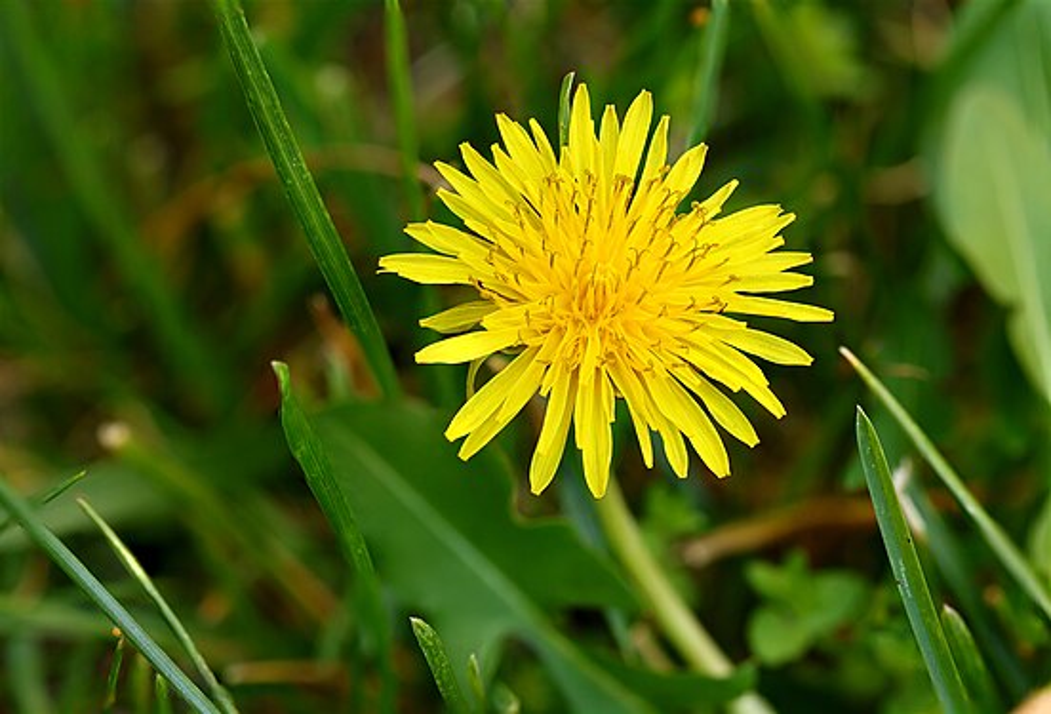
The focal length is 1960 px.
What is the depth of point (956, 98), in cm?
24.7
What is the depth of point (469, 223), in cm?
17.1
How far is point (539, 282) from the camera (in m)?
0.173
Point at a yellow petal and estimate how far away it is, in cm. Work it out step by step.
Pixel: (553, 433)
Endpoints: (537, 492), (568, 374)
Span in the image = √((568 - 537)² + (492 - 374)²) = 122 px
Actual span ≈ 1.1 cm
Distance = focal length × actual span / span in the image = 1960 × 1.1 / 122 = 17.7 cm
